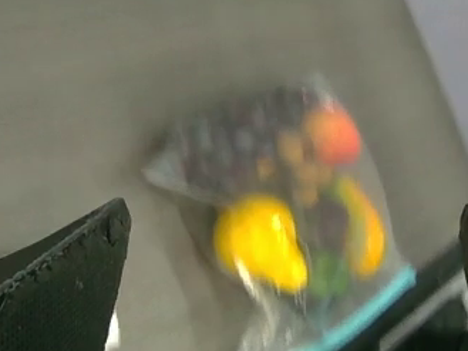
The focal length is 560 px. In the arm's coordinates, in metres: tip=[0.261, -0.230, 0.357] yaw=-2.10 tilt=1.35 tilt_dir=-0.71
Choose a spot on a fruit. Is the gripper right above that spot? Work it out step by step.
Fruit: pixel (256, 246)
Spot straight below the gripper: (2, 317)
Error right in the image ~ 0.170 m
Error up in the image ~ 0.064 m
Image right, in the arm's axes = (cos(yaw), sin(yaw)) = (cos(-2.10), sin(-2.10)) = (-0.505, -0.863)
Image up, in the arm's axes = (-sin(yaw), cos(yaw)) = (0.863, -0.505)
Move = error right * image right + error up * image up = 0.170 * (-0.505, -0.863) + 0.064 * (0.863, -0.505) = (-0.031, -0.179) m
Target = tip + move = (0.261, -0.230) + (-0.031, -0.179) = (0.230, -0.409) m
Distance to move = sqrt((-0.031)**2 + (-0.179)**2) = 0.182 m
Lined up (within 0.02 m)? 0.182 >= 0.02, so no
